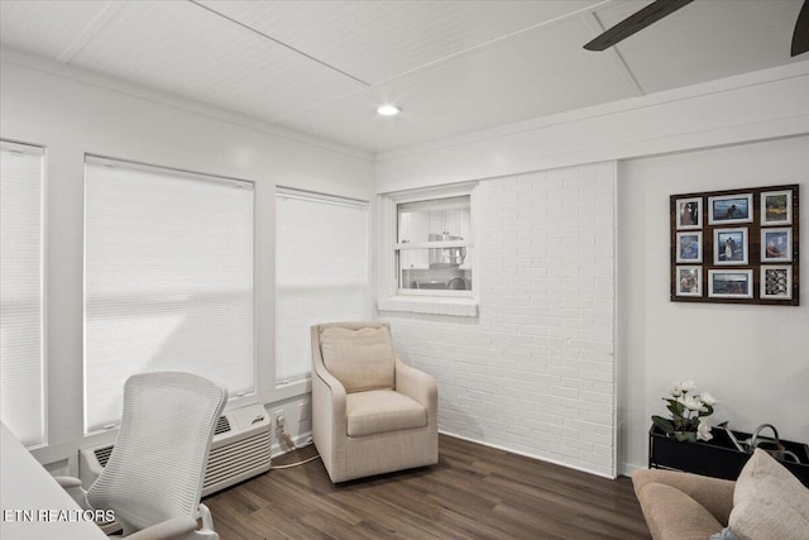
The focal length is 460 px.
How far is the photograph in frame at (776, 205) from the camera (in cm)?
255.5
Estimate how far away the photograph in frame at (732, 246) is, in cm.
269.5
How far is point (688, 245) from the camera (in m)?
2.82
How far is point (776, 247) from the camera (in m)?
2.55
